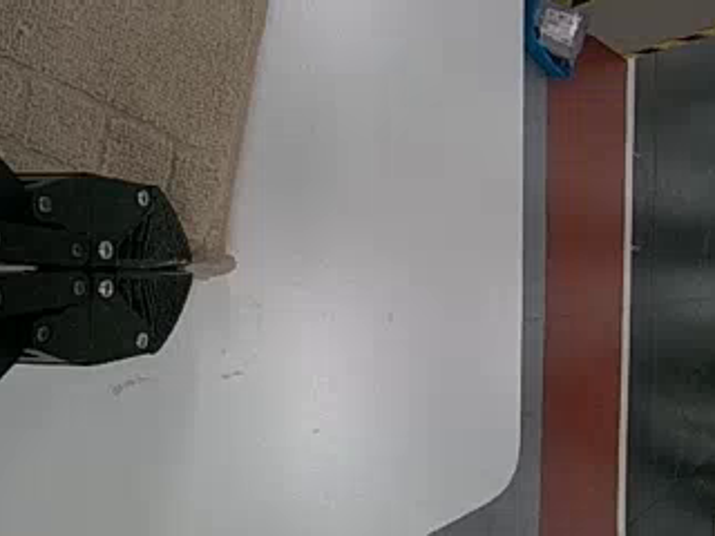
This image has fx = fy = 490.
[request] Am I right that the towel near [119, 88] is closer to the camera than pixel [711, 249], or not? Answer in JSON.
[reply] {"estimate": true}
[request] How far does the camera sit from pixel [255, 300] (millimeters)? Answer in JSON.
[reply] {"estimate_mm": 254}
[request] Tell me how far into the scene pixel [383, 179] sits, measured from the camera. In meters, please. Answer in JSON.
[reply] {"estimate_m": 0.313}
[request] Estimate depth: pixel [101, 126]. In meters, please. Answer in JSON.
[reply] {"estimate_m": 0.203}
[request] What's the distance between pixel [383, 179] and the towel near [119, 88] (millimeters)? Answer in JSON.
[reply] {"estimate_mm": 161}
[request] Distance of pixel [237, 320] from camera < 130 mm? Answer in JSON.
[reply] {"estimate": false}
